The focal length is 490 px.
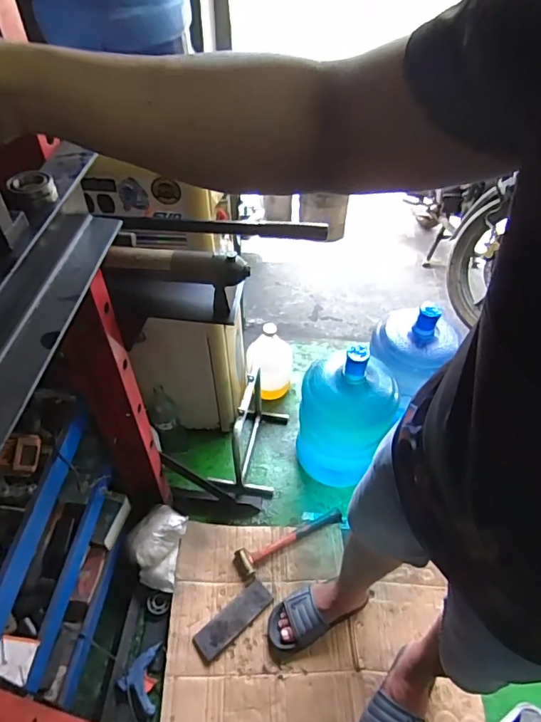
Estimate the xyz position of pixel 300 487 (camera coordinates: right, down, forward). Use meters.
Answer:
(0.092, 0.383, 1.481)

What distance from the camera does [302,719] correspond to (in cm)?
110.4

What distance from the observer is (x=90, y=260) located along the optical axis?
660mm

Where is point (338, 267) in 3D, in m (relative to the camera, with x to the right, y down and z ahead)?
(0.330, -0.455, 2.375)

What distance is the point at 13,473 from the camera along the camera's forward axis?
865 mm

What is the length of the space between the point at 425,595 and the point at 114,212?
1.19 m

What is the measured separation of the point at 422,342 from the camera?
1.35 m

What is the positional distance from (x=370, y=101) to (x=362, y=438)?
100.9 centimetres

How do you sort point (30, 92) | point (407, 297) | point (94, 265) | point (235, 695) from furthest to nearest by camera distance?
point (407, 297) → point (235, 695) → point (94, 265) → point (30, 92)

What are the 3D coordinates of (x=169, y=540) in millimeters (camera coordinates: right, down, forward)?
(-262, 464, 1261)

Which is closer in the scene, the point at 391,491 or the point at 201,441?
the point at 391,491

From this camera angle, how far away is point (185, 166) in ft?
1.33

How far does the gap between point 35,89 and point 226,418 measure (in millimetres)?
1264

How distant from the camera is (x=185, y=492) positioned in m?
1.44

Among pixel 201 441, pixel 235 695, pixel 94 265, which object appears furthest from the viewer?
pixel 201 441

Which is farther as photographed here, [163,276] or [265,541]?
[265,541]

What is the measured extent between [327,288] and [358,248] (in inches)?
9.52

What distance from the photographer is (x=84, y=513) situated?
107.7cm

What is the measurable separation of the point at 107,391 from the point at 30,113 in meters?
0.78

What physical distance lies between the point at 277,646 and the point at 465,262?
142.3cm

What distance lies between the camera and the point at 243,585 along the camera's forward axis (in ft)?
4.24

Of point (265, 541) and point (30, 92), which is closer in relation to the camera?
point (30, 92)

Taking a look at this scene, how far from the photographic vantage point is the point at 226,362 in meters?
1.48
